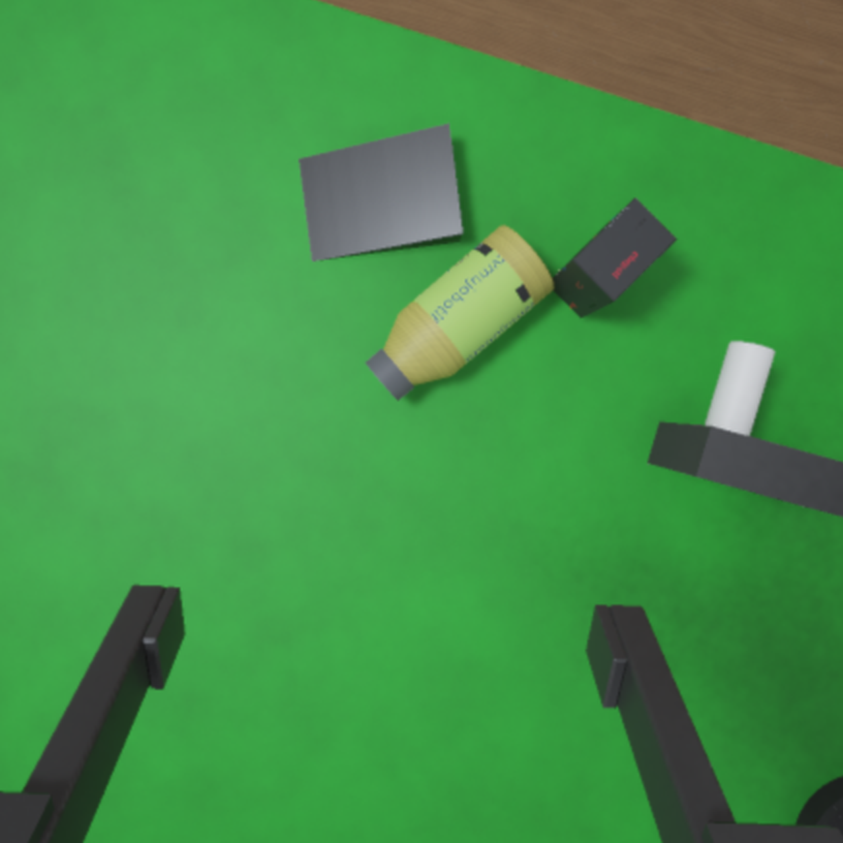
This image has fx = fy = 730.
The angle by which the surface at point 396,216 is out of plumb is 75 degrees.
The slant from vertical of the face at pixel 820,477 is 90 degrees.
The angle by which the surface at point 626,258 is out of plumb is 90 degrees.
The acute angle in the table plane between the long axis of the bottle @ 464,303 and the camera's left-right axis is 40 degrees.
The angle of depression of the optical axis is 88 degrees.
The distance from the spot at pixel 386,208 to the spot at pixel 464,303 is 8 cm.
